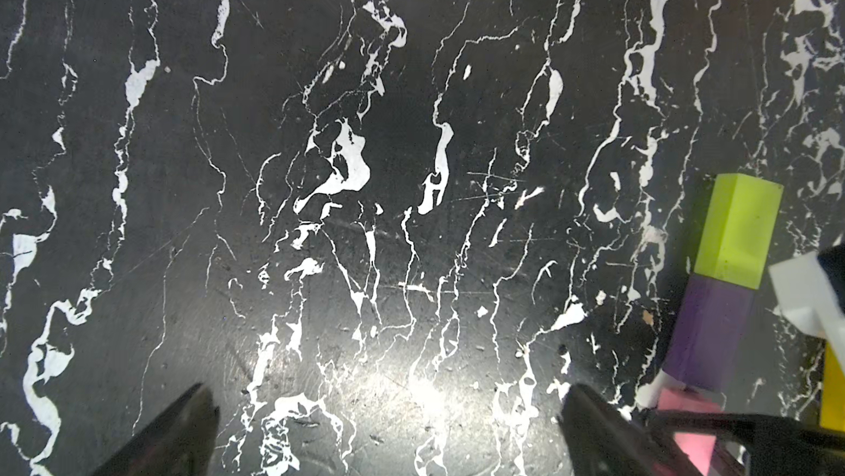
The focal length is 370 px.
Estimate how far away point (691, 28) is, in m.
0.226
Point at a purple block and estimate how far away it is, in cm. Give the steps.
Position in the image: (717, 303)
Endpoints: (692, 386), (723, 281)
Apparent size = sqrt((723 - 692)^2 + (386 - 281)^2) = 109 px
True size: about 6.1 cm
Distance from the camera = focal length * true size / apparent size = 370 * 6.1 / 109 = 20.7 cm
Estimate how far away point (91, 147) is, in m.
0.207
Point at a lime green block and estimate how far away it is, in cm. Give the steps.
Position in the image: (746, 198)
Endpoints: (725, 280), (752, 177)
Apparent size = sqrt((752 - 725)^2 + (280 - 177)^2) = 106 px
True size: about 5.9 cm
Distance from the camera = focal length * true size / apparent size = 370 * 5.9 / 106 = 20.6 cm
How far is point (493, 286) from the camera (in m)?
0.223
